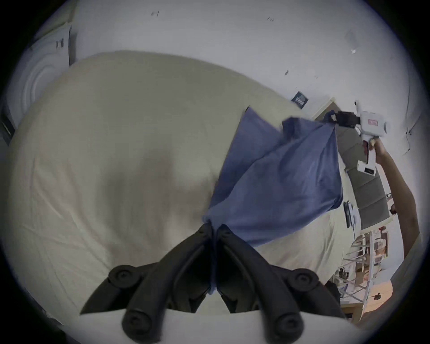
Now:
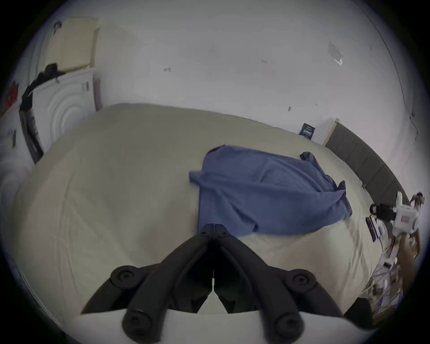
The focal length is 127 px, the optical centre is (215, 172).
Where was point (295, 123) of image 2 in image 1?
[289, 89]
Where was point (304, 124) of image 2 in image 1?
[298, 92]
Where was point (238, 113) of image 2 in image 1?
[229, 66]
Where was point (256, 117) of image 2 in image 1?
[248, 73]
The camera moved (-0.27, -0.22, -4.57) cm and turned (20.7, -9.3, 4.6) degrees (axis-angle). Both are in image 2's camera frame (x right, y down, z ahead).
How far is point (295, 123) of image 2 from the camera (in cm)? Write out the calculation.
Same point in image 1: (289, 89)
Lens distortion: too large to triangulate
Depth by eye ≈ 93.9 cm
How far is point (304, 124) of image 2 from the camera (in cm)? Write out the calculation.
Same point in image 1: (298, 92)
Lens distortion: too large to triangulate
Depth by eye ≈ 94.2 cm
